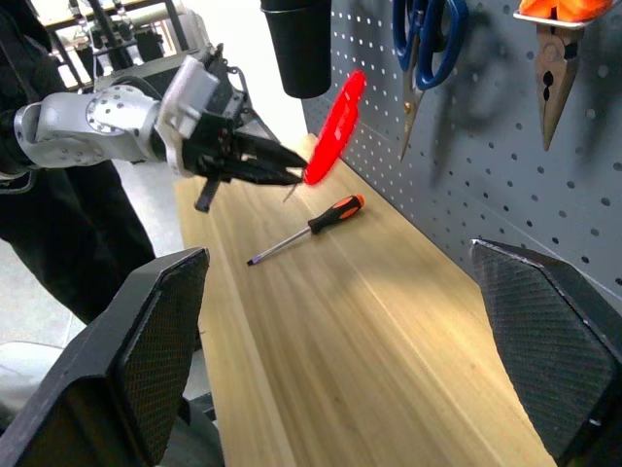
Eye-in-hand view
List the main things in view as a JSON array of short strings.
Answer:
["robot arm with black gripper", "red object with a thin metal shaft", "black and orange screwdriver", "blue-handled scissors", "pliers", "black cup", "grey pegboard", "wooden tabletop", "black gripper fingers"]
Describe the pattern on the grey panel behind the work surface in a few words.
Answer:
evenly spaced rows of small round holes
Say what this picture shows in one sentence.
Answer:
A robot arm holds a red object above a wooden workbench where a black and orange screwdriver lies, next to a grey pegboard hung with tools, with two black gripper fingers in the foreground.
How far back from the lens is the slim screwdriver located at <304, 230>?
Answer:
52.6cm
What's the camera's distance to pixel <234, 110>?
Answer:
36.8cm
How far would I have to move to get from the slim screwdriver located at <304, 230> to pixel <158, 310> in a straight line?
Answer:
45.6cm
